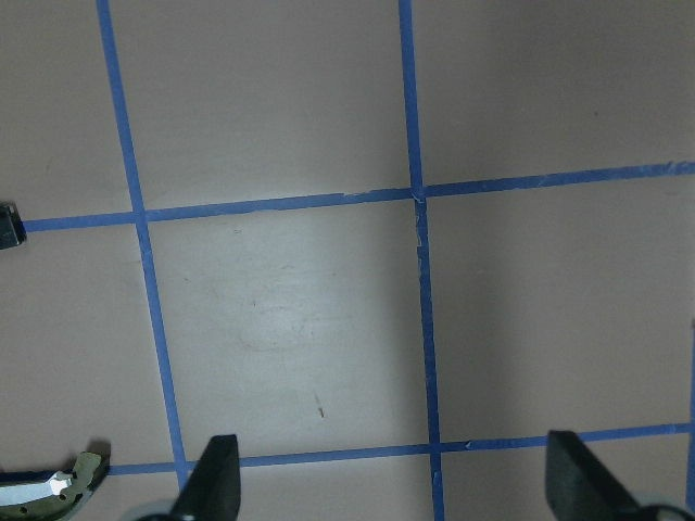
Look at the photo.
the depth at the spot at pixel x=103, y=459?
Answer: 465mm
Please give distance of the spot at pixel x=294, y=62 from the spot at pixel x=103, y=459.
Answer: 396mm
Give me the range from the camera to the spot at pixel x=628, y=191.
Answer: 423mm
Identify the one closer to the camera: the spot at pixel x=294, y=62 or the spot at pixel x=248, y=450.
Answer: The spot at pixel x=294, y=62
How far off is the spot at pixel x=628, y=191 from the spot at pixel x=42, y=398?
Answer: 553mm
Give me the direct distance from the spot at pixel x=248, y=450 to the spot at pixel x=167, y=102.
Answer: 320mm
what is distance of the spot at pixel x=618, y=327 to the camera
Answer: 447mm
From this vantage point, how far off is the spot at pixel x=167, y=102?
Answer: 411mm
